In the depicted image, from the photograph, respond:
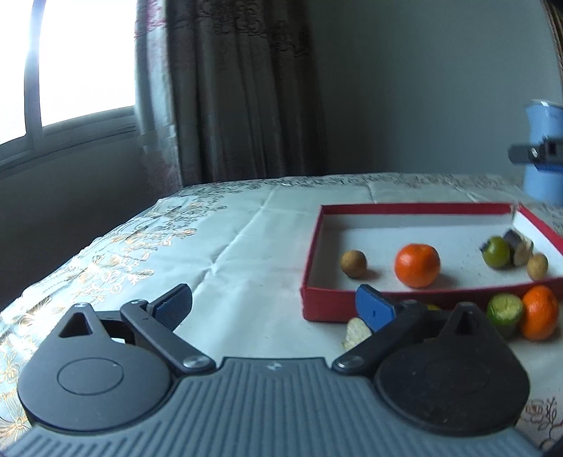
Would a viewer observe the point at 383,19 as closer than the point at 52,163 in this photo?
No

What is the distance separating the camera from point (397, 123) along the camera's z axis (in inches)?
41.77

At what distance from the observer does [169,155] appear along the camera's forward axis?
0.722 m

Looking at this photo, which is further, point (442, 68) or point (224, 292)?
point (442, 68)

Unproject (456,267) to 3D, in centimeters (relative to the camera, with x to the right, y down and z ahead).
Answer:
(19.5, 4.7, 22.7)

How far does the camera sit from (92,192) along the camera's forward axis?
0.682 m

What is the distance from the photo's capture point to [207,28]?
25.12 inches

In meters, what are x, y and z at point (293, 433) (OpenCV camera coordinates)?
(0.004, 0.040, 0.038)

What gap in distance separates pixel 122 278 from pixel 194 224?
6.74 inches

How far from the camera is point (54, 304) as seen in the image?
225 mm

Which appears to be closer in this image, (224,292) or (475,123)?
(224,292)

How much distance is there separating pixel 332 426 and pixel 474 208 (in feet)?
1.247

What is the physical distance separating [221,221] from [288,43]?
105.0 centimetres

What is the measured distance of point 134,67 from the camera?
64.8 centimetres

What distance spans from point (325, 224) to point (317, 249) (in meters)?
0.074

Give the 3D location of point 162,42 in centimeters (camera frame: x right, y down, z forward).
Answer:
(-33.2, -54.0, 59.6)

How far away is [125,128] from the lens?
73.1cm

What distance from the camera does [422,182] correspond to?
20.48 inches

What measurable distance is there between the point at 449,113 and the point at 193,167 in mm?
1076

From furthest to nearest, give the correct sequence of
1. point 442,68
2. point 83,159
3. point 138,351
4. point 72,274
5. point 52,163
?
point 442,68 > point 83,159 > point 52,163 > point 72,274 > point 138,351

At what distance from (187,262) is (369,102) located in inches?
45.48

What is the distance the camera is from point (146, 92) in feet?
2.238

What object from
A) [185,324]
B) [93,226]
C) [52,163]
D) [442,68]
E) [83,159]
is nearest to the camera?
[185,324]
